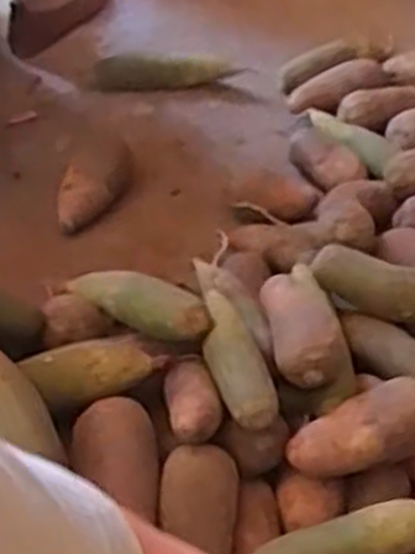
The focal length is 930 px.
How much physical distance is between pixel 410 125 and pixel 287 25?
39.5 cm

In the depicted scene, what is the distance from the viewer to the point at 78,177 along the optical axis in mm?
1258

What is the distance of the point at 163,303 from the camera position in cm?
93.1

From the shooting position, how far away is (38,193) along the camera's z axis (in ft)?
4.176

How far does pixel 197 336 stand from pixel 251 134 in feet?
1.785

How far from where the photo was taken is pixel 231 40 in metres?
1.553

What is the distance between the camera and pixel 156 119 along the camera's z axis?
139.7 centimetres

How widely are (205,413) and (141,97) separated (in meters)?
0.688

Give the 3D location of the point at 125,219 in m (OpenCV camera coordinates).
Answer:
(-0.108, -0.074, 1.267)

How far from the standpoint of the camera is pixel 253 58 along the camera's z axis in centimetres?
145.8

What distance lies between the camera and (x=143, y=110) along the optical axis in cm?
140.4

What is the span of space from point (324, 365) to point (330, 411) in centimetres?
6.3

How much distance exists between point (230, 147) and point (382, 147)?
214 millimetres

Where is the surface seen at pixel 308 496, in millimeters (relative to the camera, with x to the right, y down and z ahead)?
(99, 216, 897)

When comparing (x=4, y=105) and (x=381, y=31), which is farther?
(x=381, y=31)

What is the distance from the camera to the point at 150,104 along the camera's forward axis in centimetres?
140.3

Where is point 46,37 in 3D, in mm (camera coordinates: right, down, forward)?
(-239, -353, 1468)

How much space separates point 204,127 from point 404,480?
2.229 ft

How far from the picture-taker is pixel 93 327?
0.991 metres
